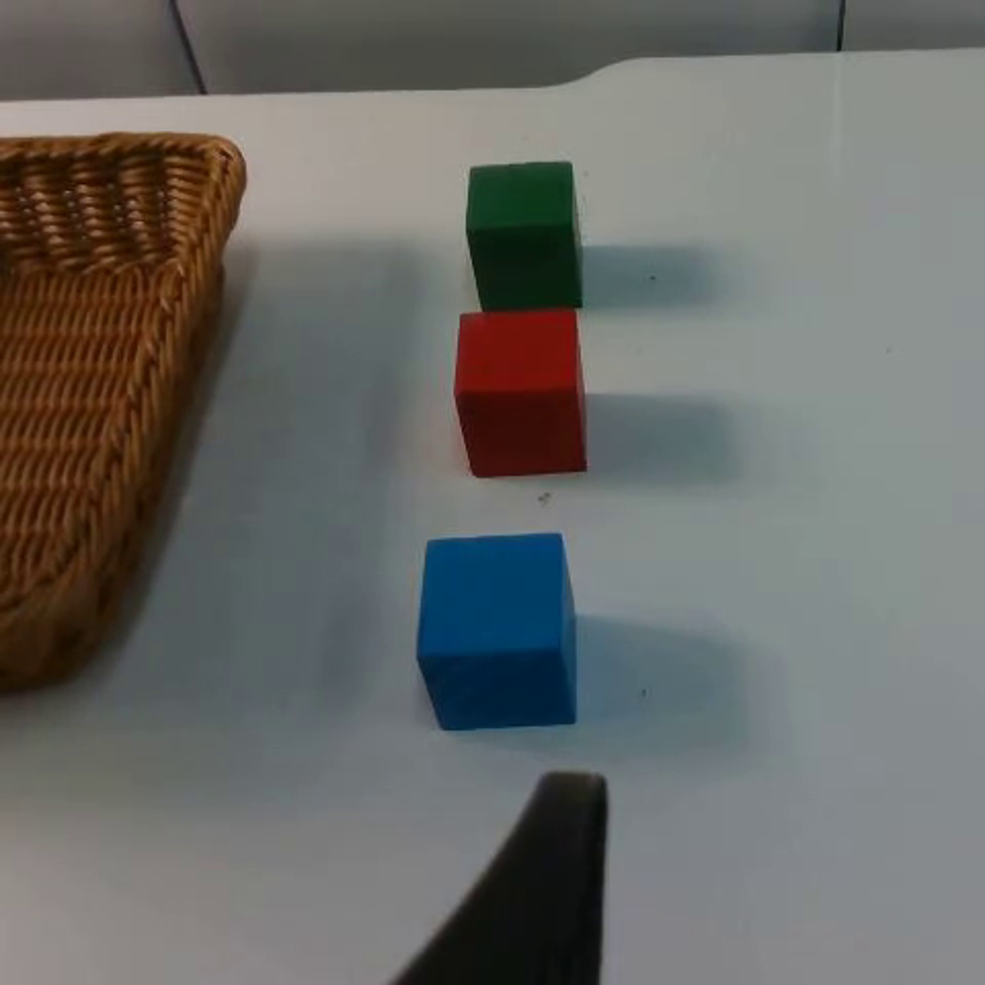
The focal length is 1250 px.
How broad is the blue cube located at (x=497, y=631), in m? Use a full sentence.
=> The blue cube located at (x=497, y=631) is approximately 0.052 m in width.
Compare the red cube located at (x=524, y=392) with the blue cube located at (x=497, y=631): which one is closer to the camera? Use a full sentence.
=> Checking the red cube located at (x=524, y=392) against the blue cube located at (x=497, y=631), the one with less depth is the blue cube.
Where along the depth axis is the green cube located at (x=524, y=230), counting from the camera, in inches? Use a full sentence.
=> Seen from the camera, the green cube located at (x=524, y=230) lies at a depth of 22.3 in.
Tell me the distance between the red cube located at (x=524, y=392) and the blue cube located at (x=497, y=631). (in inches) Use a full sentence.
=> The blue cube located at (x=497, y=631) lies at a distance from the red cube located at (x=524, y=392) of about 4.6 in.
